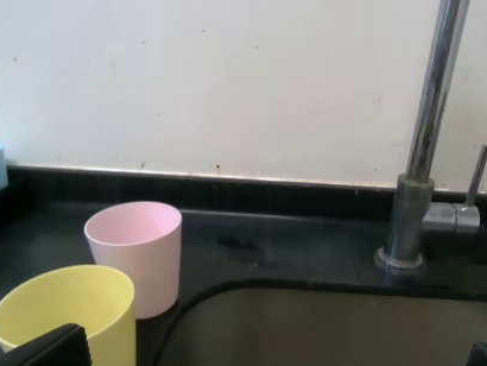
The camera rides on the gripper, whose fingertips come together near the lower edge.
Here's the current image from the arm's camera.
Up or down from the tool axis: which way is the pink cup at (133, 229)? Down.
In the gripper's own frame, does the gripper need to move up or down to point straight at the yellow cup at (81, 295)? Down.
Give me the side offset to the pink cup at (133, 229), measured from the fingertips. Left 13.6 centimeters.
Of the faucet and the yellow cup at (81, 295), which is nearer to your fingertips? The yellow cup.
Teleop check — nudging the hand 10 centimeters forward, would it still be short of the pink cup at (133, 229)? Yes.
